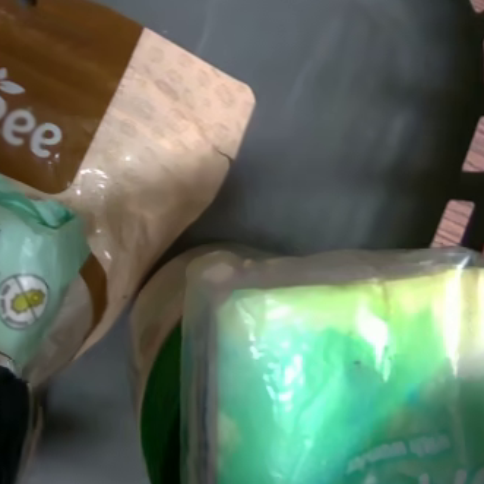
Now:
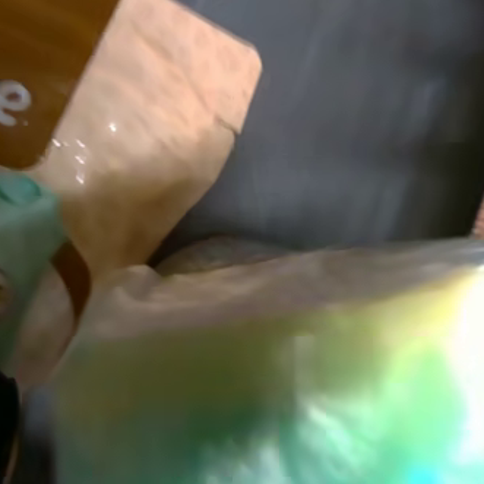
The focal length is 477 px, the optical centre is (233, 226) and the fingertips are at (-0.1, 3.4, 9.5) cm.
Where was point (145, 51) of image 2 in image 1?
[155, 93]
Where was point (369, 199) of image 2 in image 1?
[345, 217]
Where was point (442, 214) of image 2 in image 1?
[407, 230]
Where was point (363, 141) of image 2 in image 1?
[343, 166]
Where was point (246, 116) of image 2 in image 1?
[240, 144]
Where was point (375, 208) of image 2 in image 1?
[350, 224]
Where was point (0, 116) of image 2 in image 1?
[38, 150]
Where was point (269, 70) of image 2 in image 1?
[261, 105]
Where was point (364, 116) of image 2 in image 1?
[343, 145]
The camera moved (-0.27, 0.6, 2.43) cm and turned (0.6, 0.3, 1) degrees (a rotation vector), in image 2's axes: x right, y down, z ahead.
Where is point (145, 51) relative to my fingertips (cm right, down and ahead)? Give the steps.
Match in image 1: (155, 93)
Lens distortion: small
Corrected for the turn = (155, 93) rotated by (-0.6, -0.3, -1) degrees = (150, 100)
Shift in y = 100 - 51 = 49 px
Pixels from centre = 100 - 226 = -126 px
Depth = (focal length * move down - pixels from centre * move ahead) / shift = (477 * 0.6 - (-126) * 2.43) / 49 = (286.2 - (-306.18)) / 49 = 592.38 / 49 = 12.1 cm
Right of the camera = (x - centre x) * depth / focal length = (145 - 233) * 12.1 / 477 = -2.2 cm
Down from the camera = (y - centre y) * depth / focal length = (51 - 226) * 12.1 / 477 = -4.4 cm
From the fingertips = (right, down, depth) - fingertips = (-2.2, -4.4, 12.1) - (-0.1, 3.4, 9.5) = (-2.1, -7.8, 2.6) cm
Between the fingers? no
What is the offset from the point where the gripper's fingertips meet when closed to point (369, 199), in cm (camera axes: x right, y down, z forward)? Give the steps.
Match in image 1: (345, 217)
Lens distortion: small
Corrected for the turn = (345, 217) rotated by (-0.6, -0.3, -1) degrees = (342, 220)
Shift in x = 342 - 369 = -27 px
Pixels from centre = 342 - 233 = 109 px
Depth = (focal length * move right - pixels from centre * move ahead) / shift = (477 * (-0.27) - 109 * 2.43) / (-27) = (-128.79 - 264.87) / (-27) = -393.66 / (-27) = 14.6 cm
Right of the camera = (x - centre x) * depth / focal length = (369 - 233) * 14.6 / 477 = 4.2 cm
Down from the camera = (y - centre y) * depth / focal length = (199 - 226) * 14.6 / 477 = -0.8 cm
From the fingertips = (right, down, depth) - fingertips = (4.2, -0.8, 14.6) - (-0.1, 3.4, 9.5) = (4.3, -4.2, 5.1) cm
Between the fingers? no
